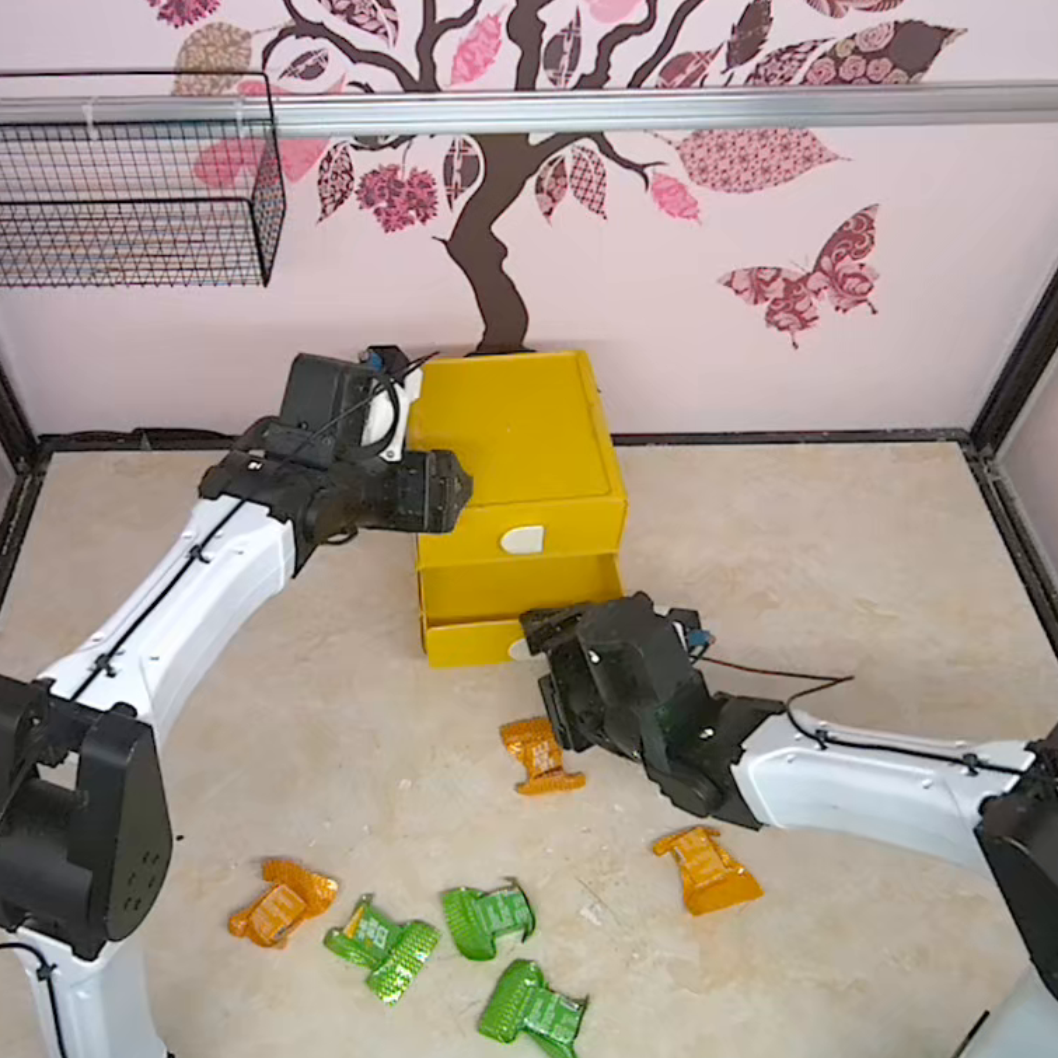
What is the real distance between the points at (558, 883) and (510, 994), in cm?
10.3
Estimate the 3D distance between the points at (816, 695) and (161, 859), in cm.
44.3
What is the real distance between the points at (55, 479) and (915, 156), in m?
1.005
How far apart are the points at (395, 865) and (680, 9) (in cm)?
80.5
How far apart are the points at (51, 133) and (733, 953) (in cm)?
94.4
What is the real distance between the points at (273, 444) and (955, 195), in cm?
77.1
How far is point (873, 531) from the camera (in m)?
1.152
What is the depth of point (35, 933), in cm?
53.4
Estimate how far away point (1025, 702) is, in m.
1.009
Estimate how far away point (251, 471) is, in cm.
66.0
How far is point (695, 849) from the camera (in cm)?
89.2
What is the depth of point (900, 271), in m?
1.119
